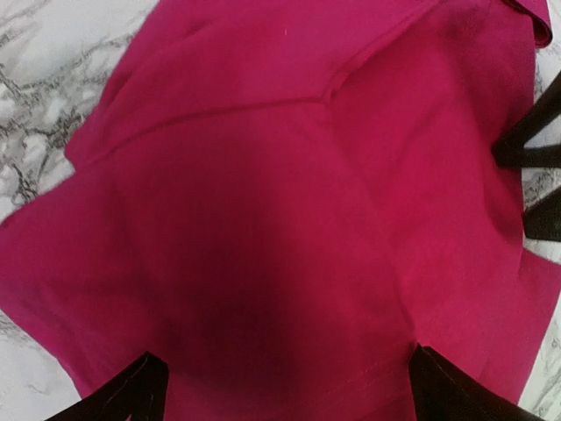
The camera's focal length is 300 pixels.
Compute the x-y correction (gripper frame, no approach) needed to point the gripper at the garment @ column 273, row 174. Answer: You'd move 0.5 cm to the left and 6.1 cm up.
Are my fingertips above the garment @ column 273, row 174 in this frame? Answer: No.
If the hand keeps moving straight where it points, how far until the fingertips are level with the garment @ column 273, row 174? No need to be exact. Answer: Around 1 inch.
